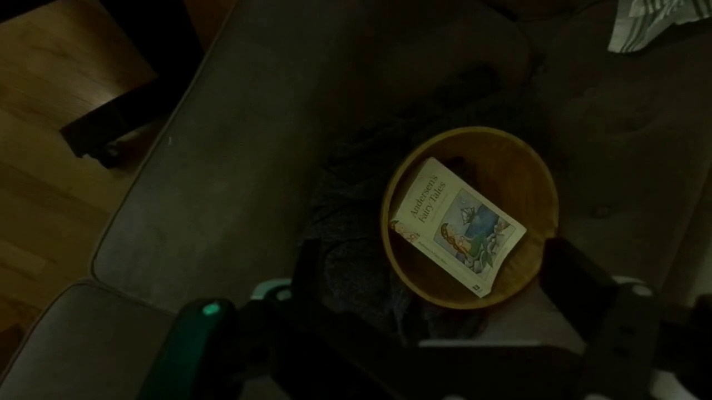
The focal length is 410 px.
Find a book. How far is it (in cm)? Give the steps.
Location: (459, 228)
Opposite edges: (407, 189), (502, 262)
Size in pixels = √((502 − 407)² + (262 − 189)²) = 120 px
Physical size ≈ 19.7 cm
Depth = focal length × physical size / size in pixels = 410 × 19.7 / 120 = 67.3 cm
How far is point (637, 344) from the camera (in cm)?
8.6
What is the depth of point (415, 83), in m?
0.761
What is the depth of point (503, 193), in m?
0.691
